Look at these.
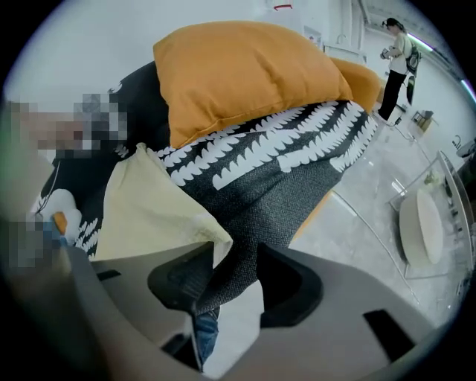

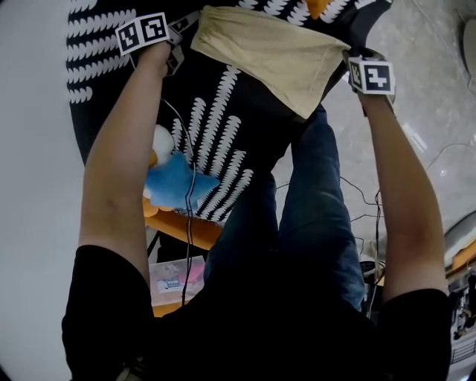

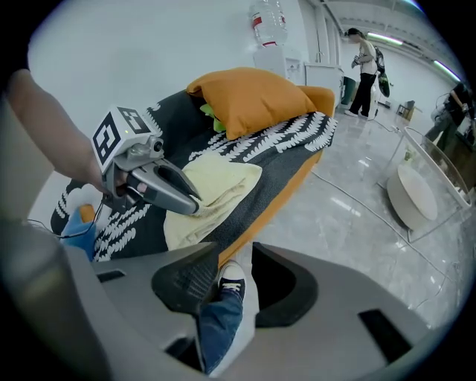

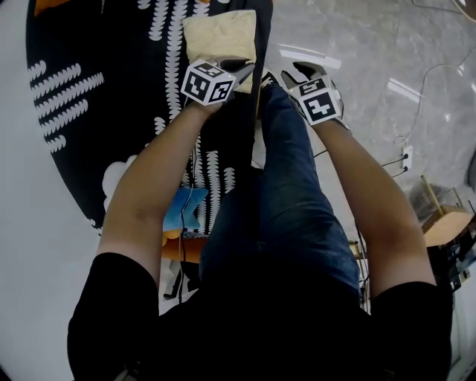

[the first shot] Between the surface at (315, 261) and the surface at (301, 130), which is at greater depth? The surface at (301, 130).
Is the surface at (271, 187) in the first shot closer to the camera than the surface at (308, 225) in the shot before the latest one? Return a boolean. True
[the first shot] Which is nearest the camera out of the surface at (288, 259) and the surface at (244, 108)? The surface at (288, 259).
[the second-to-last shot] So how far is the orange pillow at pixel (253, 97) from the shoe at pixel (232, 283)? About 692 millimetres.
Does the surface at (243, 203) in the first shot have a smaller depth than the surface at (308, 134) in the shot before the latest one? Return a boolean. True
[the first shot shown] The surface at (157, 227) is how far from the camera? About 140 millimetres.
